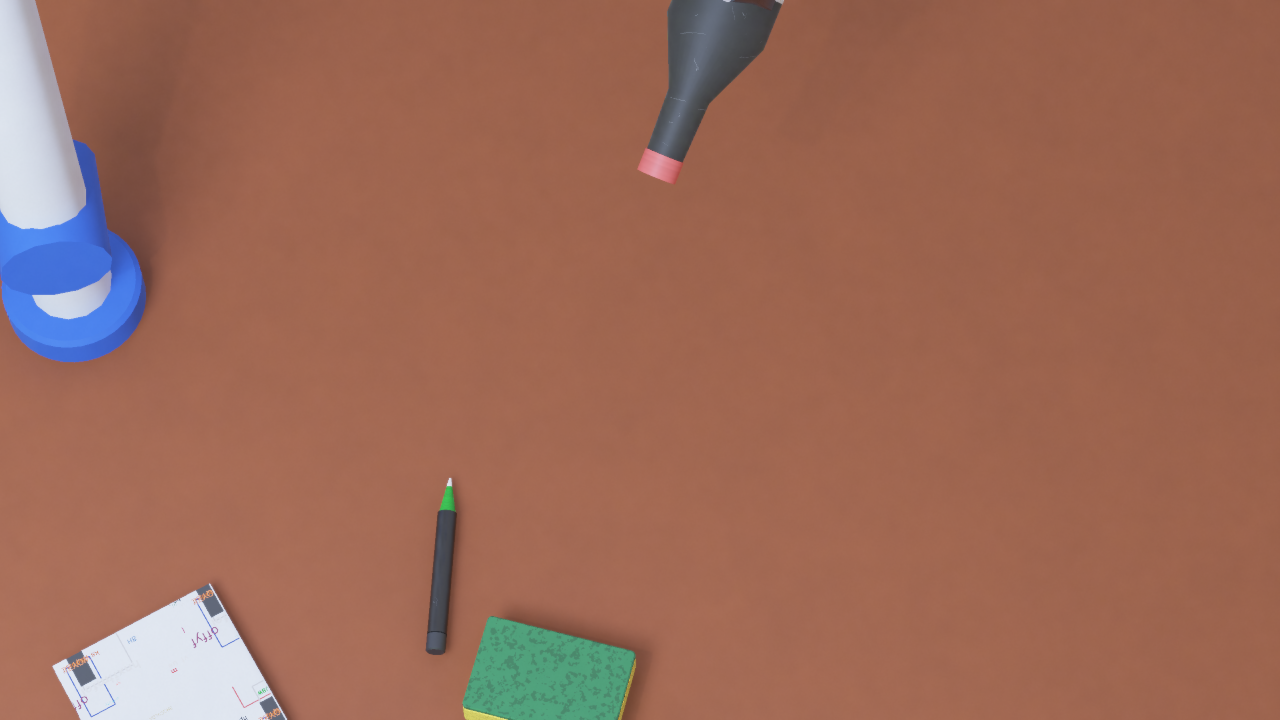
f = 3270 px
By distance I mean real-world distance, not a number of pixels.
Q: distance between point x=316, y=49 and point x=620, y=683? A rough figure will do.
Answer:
0.6 m.
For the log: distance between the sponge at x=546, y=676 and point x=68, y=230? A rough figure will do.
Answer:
0.5 m.
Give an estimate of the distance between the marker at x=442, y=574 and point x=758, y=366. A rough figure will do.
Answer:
0.3 m.
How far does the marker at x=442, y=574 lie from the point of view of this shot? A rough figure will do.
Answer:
2.5 m.
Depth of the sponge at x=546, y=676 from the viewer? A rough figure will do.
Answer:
2.4 m.
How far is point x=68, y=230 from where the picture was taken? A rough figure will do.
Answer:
2.4 m.
